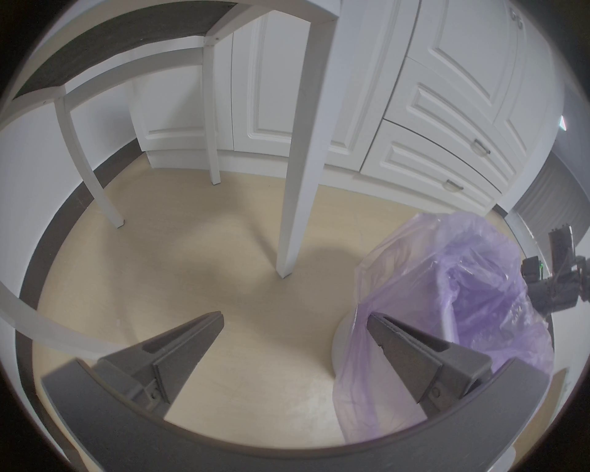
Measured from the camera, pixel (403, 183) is 18.8 inches away.
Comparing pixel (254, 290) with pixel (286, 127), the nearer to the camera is pixel (254, 290).
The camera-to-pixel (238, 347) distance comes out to 8.8 inches.
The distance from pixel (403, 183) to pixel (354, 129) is 10.6 inches.
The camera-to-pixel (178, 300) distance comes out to 9.8 inches.
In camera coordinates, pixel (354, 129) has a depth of 14.5 inches.
